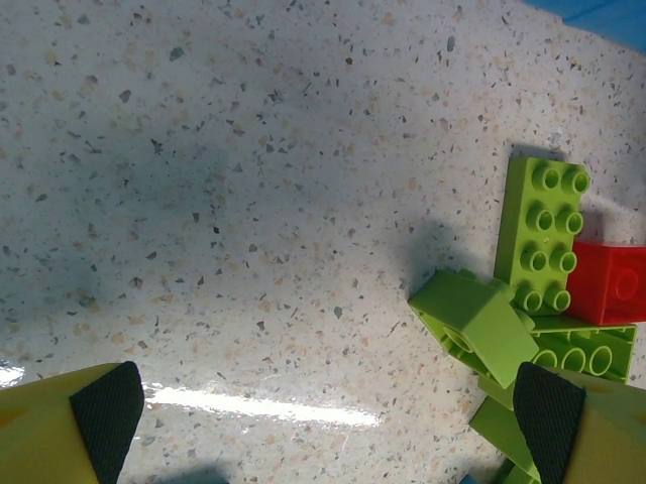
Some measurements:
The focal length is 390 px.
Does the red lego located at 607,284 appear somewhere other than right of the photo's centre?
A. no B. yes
A.
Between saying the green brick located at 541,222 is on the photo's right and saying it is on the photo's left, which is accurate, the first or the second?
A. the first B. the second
A.
